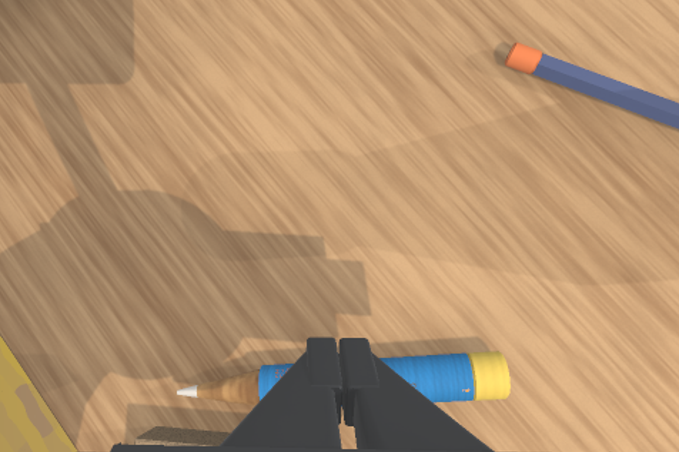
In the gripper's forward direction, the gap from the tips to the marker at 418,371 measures 0.032 m.
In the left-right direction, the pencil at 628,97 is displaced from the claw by 0.122 m to the right.
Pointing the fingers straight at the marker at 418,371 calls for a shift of 0.036 m to the right and 0.028 m down.
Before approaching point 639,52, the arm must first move 0.134 m to the right and 0.090 m up.
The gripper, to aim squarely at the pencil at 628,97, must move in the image up.
